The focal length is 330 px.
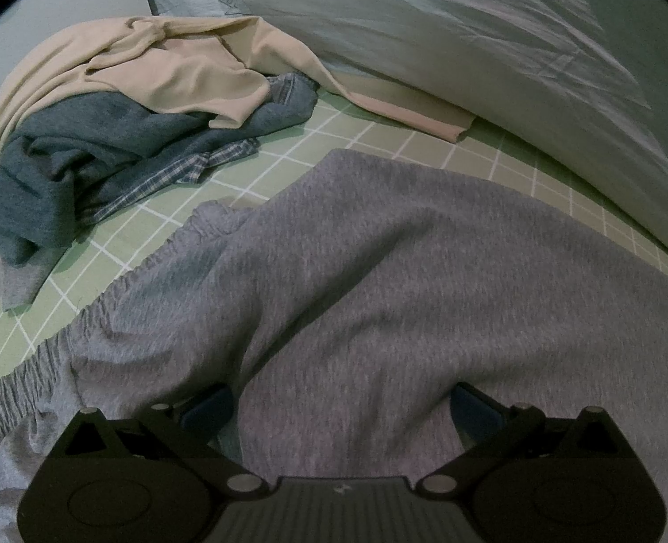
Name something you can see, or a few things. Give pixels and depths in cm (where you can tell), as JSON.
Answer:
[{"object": "pale duvet", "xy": [496, 62], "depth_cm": 20.4}, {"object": "grey garment", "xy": [386, 275]}, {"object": "green checked sheet", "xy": [298, 142], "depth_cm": 27.0}]

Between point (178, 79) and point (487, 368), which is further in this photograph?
point (178, 79)

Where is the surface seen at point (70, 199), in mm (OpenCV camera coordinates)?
(-205, -62, 191)

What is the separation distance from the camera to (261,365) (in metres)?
0.129

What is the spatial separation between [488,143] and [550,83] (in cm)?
9.5

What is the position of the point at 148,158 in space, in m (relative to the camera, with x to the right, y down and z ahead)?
(-0.159, -0.101, 0.240)

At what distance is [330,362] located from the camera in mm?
130

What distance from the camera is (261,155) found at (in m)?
0.260

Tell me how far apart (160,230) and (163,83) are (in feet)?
0.438

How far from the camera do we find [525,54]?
182 mm

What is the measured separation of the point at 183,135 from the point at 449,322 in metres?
0.255

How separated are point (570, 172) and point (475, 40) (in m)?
0.160

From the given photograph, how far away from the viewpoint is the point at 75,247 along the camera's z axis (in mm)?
213

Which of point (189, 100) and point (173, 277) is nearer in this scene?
point (173, 277)

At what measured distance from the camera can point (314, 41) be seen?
1.032 feet

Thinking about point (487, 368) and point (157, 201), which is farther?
point (157, 201)

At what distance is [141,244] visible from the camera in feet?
0.688

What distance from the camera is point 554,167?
0.849 ft
